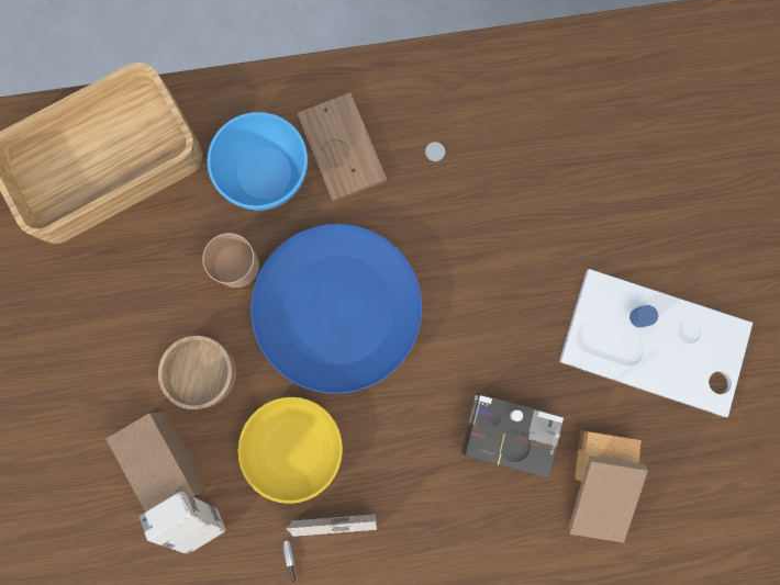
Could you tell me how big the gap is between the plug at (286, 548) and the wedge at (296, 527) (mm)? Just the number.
6

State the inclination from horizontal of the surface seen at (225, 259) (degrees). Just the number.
0

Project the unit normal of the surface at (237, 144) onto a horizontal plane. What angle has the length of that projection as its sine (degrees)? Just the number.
58

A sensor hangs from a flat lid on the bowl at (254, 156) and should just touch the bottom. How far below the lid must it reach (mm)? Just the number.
49

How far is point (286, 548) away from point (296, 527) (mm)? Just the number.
47

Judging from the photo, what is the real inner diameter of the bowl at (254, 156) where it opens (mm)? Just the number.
107

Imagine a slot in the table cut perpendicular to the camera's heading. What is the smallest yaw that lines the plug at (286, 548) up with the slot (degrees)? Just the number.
77

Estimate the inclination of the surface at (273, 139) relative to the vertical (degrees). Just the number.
36

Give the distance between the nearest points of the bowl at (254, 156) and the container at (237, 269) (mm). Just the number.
32

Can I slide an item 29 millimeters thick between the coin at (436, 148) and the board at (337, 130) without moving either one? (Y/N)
Y

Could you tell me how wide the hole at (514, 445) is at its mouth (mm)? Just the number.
35

